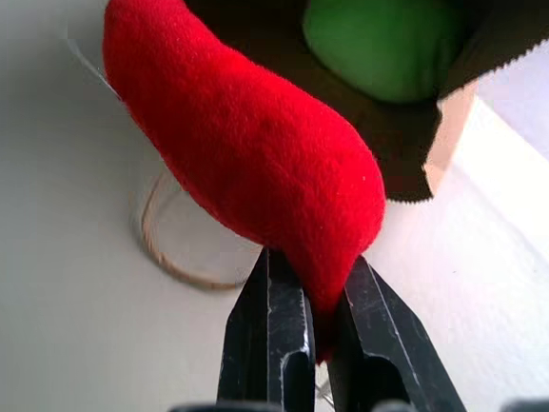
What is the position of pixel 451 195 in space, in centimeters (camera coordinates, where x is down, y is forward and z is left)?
(-0.6, 21.3, -10.1)

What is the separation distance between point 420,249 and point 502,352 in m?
0.06

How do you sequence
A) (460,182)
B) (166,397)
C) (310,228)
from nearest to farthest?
(310,228) < (166,397) < (460,182)

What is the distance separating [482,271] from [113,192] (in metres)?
0.20

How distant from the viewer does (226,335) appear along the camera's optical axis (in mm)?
63

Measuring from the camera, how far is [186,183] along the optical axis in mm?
91

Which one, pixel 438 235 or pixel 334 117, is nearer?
pixel 334 117

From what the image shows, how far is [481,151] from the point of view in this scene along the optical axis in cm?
22.8

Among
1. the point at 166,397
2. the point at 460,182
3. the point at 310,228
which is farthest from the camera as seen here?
the point at 460,182

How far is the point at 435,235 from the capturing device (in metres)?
0.20

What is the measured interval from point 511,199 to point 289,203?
19.8cm

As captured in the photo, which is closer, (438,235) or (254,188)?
(254,188)

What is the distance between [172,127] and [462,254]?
172 millimetres

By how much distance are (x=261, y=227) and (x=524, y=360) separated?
177mm

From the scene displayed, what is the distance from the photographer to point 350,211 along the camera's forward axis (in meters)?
0.07

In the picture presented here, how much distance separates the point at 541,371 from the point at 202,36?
0.687ft

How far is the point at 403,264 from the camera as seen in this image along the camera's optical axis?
7.63 inches

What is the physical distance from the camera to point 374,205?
0.238ft

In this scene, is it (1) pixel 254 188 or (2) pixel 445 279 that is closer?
(1) pixel 254 188

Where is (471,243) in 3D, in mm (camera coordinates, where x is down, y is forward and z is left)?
(20, 202, -107)

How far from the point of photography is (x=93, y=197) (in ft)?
0.64

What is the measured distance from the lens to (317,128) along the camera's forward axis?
0.08 metres

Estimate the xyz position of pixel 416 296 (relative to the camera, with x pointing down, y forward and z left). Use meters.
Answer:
(0.046, 0.188, -0.071)
